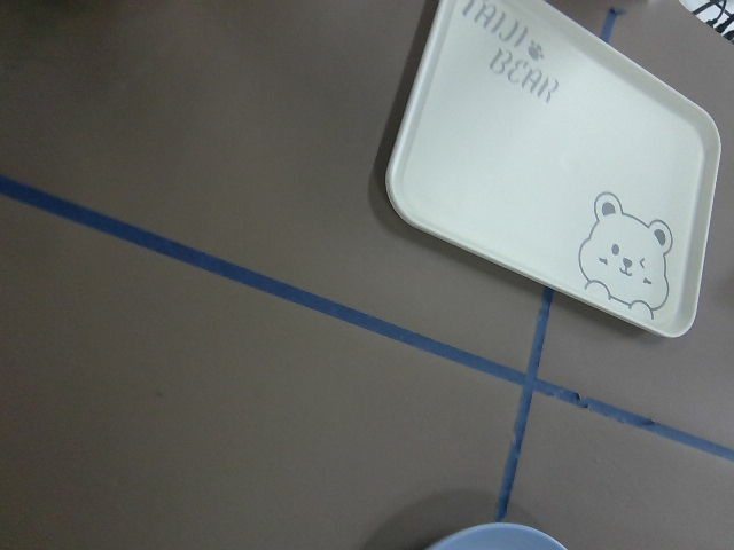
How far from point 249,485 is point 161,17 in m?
0.30

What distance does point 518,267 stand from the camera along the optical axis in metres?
0.41

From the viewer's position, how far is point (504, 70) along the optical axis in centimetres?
43.2

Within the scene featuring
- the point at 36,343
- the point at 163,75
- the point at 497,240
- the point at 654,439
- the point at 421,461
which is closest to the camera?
the point at 36,343

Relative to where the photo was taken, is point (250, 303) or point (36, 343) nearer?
point (36, 343)

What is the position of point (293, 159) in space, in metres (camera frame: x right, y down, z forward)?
(-0.051, -0.081, 0.365)

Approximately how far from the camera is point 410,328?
385mm

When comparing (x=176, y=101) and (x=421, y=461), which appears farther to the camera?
(x=421, y=461)

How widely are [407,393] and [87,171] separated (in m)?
0.25

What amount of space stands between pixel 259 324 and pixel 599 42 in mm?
375

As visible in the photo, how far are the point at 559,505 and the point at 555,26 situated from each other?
0.39m

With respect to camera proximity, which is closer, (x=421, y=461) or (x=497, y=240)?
(x=421, y=461)

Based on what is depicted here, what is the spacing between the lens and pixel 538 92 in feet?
1.46

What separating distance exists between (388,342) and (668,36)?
0.41 metres

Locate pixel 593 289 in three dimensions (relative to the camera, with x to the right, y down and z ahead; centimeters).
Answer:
(18.6, 0.9, 44.0)

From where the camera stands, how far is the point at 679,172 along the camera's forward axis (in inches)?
19.25

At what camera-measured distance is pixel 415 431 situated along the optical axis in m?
0.38

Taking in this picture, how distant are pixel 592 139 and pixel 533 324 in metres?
0.17

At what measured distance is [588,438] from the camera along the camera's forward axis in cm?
42.4

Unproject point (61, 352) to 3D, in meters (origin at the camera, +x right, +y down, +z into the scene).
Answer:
(-0.171, 0.042, 0.298)

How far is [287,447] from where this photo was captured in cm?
34.7

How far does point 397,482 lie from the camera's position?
37.1cm

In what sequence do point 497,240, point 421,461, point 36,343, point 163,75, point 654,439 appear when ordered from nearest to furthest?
point 36,343, point 163,75, point 421,461, point 497,240, point 654,439
